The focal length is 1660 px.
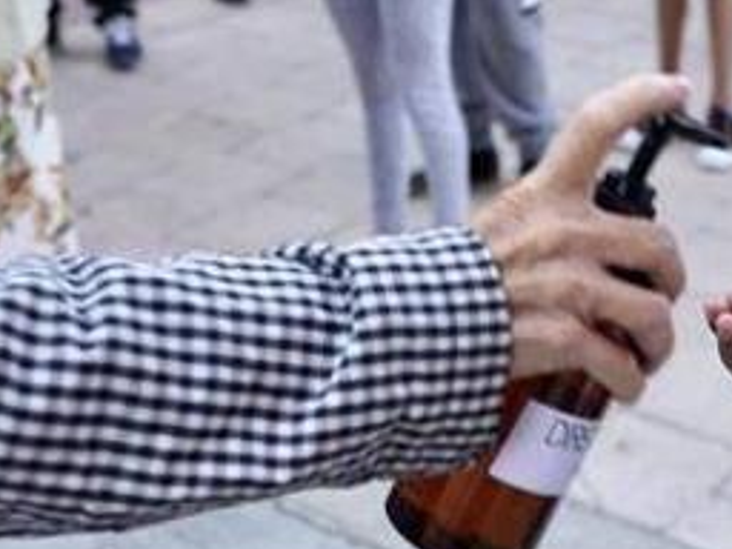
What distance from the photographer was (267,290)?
108cm

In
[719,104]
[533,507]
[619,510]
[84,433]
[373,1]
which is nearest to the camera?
[84,433]

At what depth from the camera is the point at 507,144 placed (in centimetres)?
529

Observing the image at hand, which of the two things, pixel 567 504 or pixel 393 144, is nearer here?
pixel 567 504

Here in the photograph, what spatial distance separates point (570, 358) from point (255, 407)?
21cm

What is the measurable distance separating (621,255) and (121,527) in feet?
1.23

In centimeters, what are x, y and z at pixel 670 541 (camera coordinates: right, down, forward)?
(59, 52, 317)

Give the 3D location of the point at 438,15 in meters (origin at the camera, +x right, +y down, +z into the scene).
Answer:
(0.18, -0.62, 3.99)

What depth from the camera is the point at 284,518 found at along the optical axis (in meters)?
3.38

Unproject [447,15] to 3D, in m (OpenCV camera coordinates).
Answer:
(0.20, -0.63, 4.05)

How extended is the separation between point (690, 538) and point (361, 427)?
2243 millimetres

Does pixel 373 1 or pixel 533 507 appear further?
pixel 373 1

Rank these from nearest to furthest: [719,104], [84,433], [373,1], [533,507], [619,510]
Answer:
[84,433] → [533,507] → [619,510] → [373,1] → [719,104]

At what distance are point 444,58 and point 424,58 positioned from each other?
0.29ft

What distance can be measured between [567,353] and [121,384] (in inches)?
11.5

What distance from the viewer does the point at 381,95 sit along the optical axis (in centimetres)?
420

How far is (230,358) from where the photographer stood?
3.45 feet

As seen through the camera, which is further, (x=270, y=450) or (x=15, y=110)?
(x=15, y=110)

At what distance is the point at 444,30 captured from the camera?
4.05 meters

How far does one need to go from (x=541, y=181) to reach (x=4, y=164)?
268cm

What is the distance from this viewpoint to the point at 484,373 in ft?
3.57

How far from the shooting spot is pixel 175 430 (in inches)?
41.1

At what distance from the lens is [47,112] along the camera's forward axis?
3.72 meters
